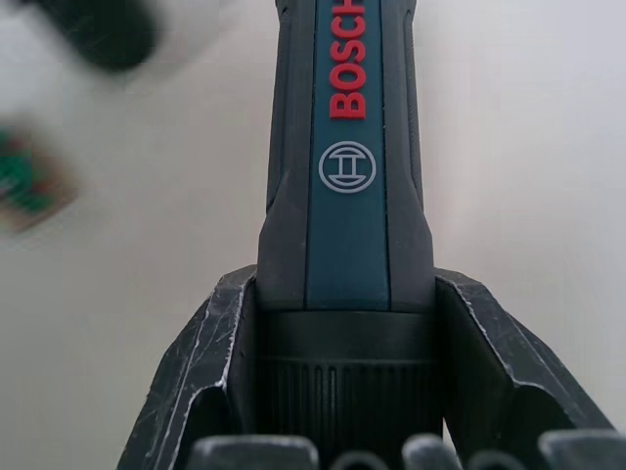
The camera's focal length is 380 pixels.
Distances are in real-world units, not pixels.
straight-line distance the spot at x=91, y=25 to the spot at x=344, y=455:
18.4cm
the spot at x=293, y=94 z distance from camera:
8.8cm
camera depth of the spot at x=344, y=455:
6.5cm
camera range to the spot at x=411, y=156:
8.5cm
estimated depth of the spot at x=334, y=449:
6.7cm
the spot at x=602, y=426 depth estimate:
5.4cm
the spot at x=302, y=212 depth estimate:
7.9cm
